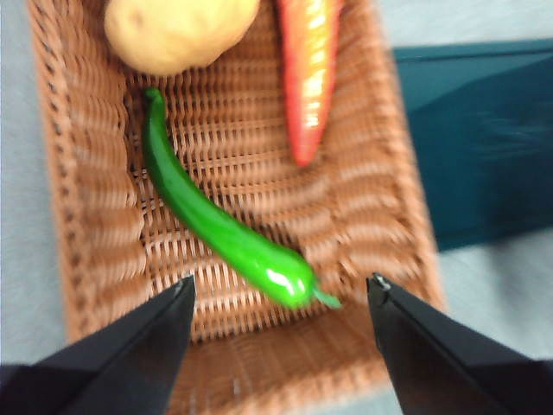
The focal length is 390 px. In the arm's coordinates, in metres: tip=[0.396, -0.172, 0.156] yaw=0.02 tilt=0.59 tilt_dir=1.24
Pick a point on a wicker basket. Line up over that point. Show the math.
Wicker basket: pixel (381, 208)
Spot straight below the gripper: (240, 286)
Offset right in the picture ≈ 0.085 m
Offset up in the picture ≈ 0.048 m
Picture right, in the arm's axes = (cos(yaw), sin(yaw)) = (cos(0.02), sin(0.02)) = (1.000, 0.020)
Picture up, in the arm's axes = (-sin(yaw), cos(yaw)) = (-0.020, 1.000)
Move = offset right × picture right + offset up × picture up = 0.085 × (1.000, 0.020) + 0.048 × (-0.020, 1.000) = (0.084, 0.050) m
New position = tip + move = (0.396, -0.172) + (0.084, 0.050) = (0.480, -0.122) m
Distance to move = √(0.084² + 0.050²) = 0.098 m
Already lined up (within 0.02 m)? 0.098 ≥ 0.02, so no
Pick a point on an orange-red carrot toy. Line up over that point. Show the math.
Orange-red carrot toy: pixel (308, 64)
Spot straight below the gripper: (240, 286)
Offset right in the picture ≈ 0.037 m
Offset up in the picture ≈ 0.138 m
Picture right, in the arm's axes = (cos(yaw), sin(yaw)) = (cos(0.02), sin(0.02)) = (1.000, 0.020)
Picture up, in the arm's axes = (-sin(yaw), cos(yaw)) = (-0.020, 1.000)
Move = offset right × picture right + offset up × picture up = 0.037 × (1.000, 0.020) + 0.138 × (-0.020, 1.000) = (0.034, 0.139) m
New position = tip + move = (0.396, -0.172) + (0.034, 0.139) = (0.430, -0.033) m
Distance to move = √(0.034² + 0.139²) = 0.143 m
Already lined up (within 0.02 m)? 0.143 ≥ 0.02, so no
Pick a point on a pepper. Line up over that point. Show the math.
Pepper: pixel (220, 230)
Spot straight below the gripper: (240, 286)
Offset right in the picture ≈ -0.014 m
Offset up in the picture ≈ 0.032 m
Picture right, in the arm's axes = (cos(yaw), sin(yaw)) = (cos(0.02), sin(0.02)) = (1.000, 0.020)
Picture up, in the arm's axes = (-sin(yaw), cos(yaw)) = (-0.020, 1.000)
Move = offset right × picture right + offset up × picture up = -0.014 × (1.000, 0.020) + 0.032 × (-0.020, 1.000) = (-0.015, 0.032) m
New position = tip + move = (0.396, -0.172) + (-0.015, 0.032) = (0.381, -0.140) m
Distance to move = √((-0.015)² + 0.032²) = 0.035 m
Already lined up (within 0.02 m)? 0.035 ≥ 0.02, so no
